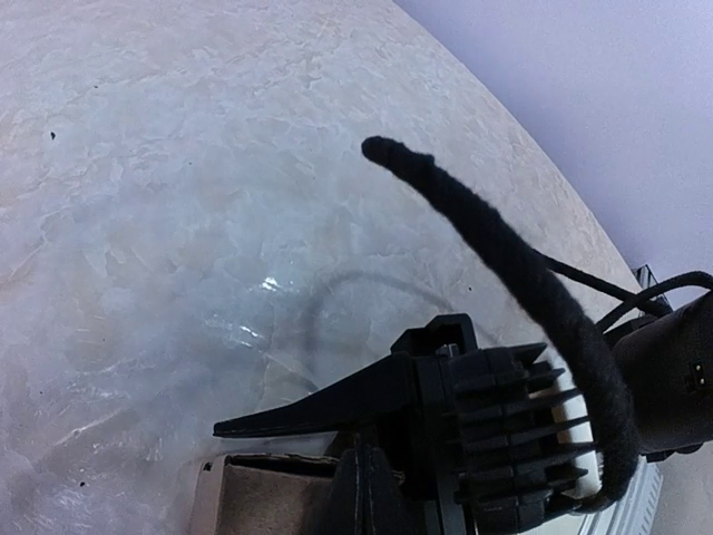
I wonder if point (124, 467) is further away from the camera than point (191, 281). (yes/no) no
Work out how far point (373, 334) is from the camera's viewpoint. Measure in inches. 9.2 inches
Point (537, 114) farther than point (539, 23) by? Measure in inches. 2.9 inches
